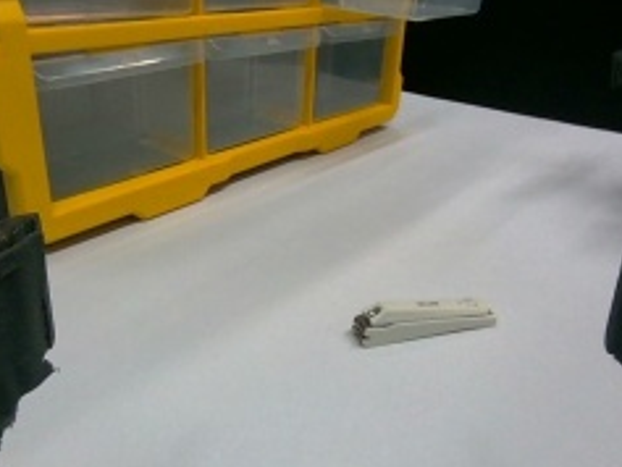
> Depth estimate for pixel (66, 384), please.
22.4 cm.
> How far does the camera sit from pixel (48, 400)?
21.5 cm.
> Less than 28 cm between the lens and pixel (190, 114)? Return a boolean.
False
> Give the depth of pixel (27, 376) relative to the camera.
8.3 cm.
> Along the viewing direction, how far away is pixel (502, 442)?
21.7 cm.
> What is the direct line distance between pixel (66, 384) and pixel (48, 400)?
1.0 cm.
